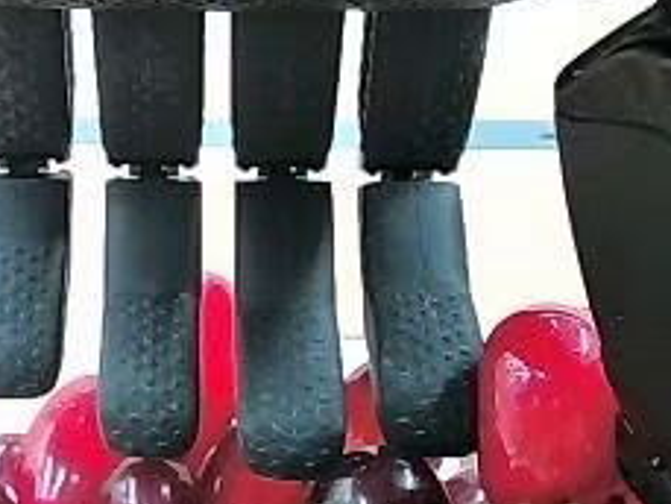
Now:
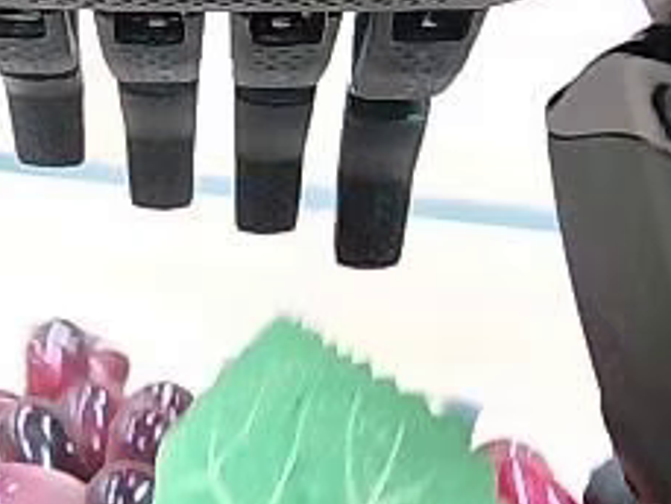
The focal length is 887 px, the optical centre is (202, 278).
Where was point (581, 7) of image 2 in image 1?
out of view
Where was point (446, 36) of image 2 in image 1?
on the gripper
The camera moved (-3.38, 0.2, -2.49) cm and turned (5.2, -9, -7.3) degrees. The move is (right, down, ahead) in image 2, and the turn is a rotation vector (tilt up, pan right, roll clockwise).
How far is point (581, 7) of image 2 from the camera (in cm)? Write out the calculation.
Match in image 1: out of view, so can't triangulate
Depth ≈ 24.6 cm
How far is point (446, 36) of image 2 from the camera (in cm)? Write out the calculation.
Match in image 1: it moves with the camera, so can't triangulate
Depth ≈ 10.8 cm
